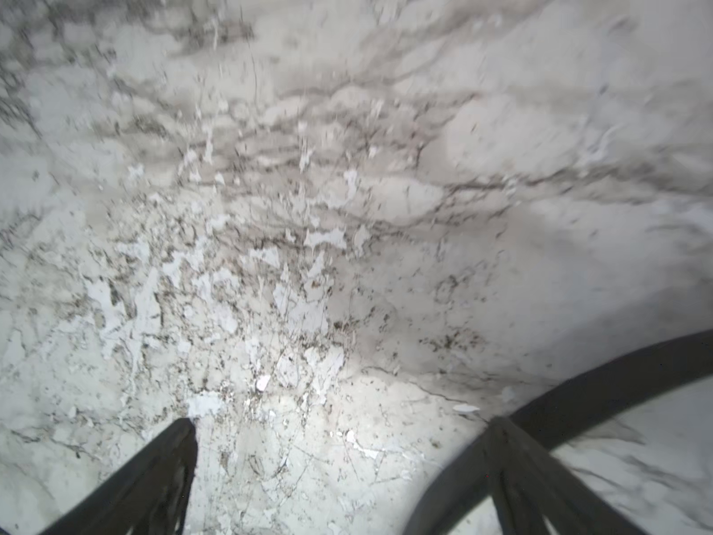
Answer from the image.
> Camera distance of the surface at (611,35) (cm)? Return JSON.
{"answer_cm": 16.6}
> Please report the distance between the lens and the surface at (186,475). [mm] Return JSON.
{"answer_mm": 88}
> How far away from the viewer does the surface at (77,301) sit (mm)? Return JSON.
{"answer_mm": 207}
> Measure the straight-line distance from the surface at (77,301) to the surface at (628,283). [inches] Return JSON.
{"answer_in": 13.6}
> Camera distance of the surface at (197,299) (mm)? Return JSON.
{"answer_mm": 193}
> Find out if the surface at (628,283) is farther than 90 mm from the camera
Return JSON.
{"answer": true}
